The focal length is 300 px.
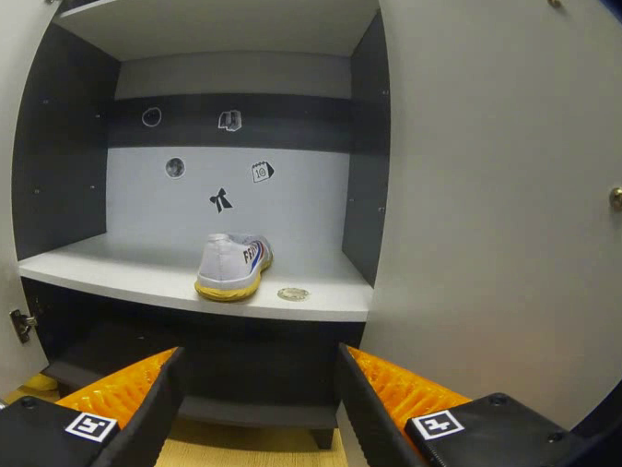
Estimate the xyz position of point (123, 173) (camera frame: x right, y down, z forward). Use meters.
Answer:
(-0.369, -0.138, 0.488)

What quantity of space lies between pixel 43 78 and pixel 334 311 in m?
0.54

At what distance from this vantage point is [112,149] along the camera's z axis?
47.5 centimetres

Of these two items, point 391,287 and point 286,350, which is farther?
point 286,350

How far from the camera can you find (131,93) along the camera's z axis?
45.6cm

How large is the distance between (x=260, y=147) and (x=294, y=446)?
59.3cm

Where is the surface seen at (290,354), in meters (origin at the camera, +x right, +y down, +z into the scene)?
(-0.028, 0.237, 0.467)

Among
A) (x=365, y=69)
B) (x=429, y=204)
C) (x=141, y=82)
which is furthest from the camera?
(x=141, y=82)

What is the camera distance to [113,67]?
1.353 feet

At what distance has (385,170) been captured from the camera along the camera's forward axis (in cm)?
34.5

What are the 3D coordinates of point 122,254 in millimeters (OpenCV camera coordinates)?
(-297, 40, 396)

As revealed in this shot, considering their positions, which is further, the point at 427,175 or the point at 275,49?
the point at 275,49

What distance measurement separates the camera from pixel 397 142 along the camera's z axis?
269 millimetres

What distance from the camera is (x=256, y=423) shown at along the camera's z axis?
0.961 ft

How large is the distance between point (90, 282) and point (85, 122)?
1.149 feet

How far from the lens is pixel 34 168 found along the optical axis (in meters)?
0.27

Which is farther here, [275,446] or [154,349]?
[154,349]

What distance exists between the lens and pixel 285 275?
39.5 cm

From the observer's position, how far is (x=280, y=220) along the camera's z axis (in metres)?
0.55

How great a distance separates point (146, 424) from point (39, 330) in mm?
402

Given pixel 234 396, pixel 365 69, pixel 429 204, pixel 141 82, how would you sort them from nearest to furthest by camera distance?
pixel 429 204, pixel 234 396, pixel 365 69, pixel 141 82

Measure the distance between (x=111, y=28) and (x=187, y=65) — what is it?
193 mm

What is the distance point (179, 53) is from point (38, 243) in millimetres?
491
